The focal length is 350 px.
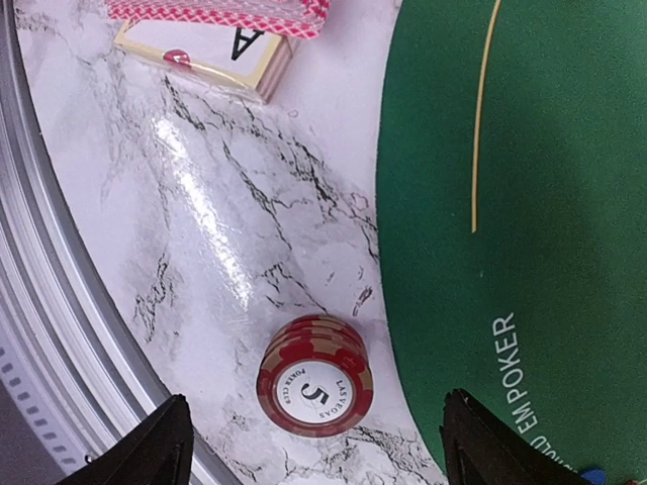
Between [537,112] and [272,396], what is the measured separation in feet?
0.484

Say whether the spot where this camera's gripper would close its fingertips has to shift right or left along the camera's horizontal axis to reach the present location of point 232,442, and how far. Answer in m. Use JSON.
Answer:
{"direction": "left", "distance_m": 0.041}

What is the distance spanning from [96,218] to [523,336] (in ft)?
0.631

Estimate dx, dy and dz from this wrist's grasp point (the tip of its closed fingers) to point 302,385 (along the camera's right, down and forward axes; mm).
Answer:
(-5, -4, 15)

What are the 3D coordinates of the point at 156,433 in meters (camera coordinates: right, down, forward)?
(-0.038, 0.047, 0.069)

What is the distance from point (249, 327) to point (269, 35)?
10.8cm

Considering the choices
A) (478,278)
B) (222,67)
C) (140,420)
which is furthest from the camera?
(140,420)

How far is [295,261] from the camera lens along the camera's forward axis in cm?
13.0

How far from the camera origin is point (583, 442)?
0.134m

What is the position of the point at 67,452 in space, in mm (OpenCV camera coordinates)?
(-161, 138, 157)

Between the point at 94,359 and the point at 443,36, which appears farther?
the point at 94,359

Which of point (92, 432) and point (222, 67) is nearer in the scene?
point (222, 67)

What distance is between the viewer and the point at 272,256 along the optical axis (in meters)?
0.130

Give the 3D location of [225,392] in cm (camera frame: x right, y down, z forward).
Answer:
(-3.9, 6.7, 14.0)

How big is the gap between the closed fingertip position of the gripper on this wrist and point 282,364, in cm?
2.2

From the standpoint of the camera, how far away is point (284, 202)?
0.417 feet

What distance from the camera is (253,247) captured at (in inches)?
5.12

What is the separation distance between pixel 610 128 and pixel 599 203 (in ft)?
0.116

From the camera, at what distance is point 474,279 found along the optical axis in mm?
125

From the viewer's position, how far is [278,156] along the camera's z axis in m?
0.125

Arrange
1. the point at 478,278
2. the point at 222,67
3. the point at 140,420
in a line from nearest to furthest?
the point at 222,67, the point at 478,278, the point at 140,420

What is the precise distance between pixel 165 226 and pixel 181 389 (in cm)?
7.4

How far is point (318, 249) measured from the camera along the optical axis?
12.9cm

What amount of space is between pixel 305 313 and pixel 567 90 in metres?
0.146

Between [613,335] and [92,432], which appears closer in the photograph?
[613,335]

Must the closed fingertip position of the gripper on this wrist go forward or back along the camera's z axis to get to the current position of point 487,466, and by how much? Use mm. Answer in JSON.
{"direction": "back", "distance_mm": 31}

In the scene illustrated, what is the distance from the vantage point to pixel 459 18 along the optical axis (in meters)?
0.112
